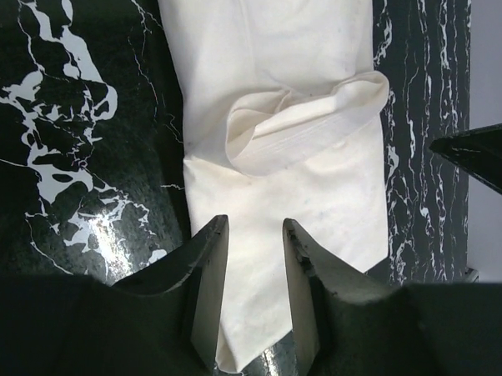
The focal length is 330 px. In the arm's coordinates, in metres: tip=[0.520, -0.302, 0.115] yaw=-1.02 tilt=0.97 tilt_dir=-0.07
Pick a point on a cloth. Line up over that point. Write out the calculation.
Cloth: at (285, 96)
Spot straight below the gripper: (163, 195)
Gap right in the picture ≈ 0.084 m
Gap up in the picture ≈ 0.072 m
Picture right, in the arm's axes = (cos(yaw), sin(yaw)) = (cos(-1.02), sin(-1.02)) = (0.523, -0.852)
Picture up, in the arm's axes = (-sin(yaw), cos(yaw)) = (0.852, 0.523)
Move = gap right * picture right + gap up * picture up = 0.084 * (0.523, -0.852) + 0.072 * (0.852, 0.523) = (0.105, -0.034) m
New position = tip + move = (0.520, -0.302) + (0.105, -0.034) = (0.625, -0.336) m
Length of the move = sqrt(0.105^2 + (-0.034)^2) = 0.110 m
Lined up already (within 0.02 m)? 0.110 >= 0.02, so no
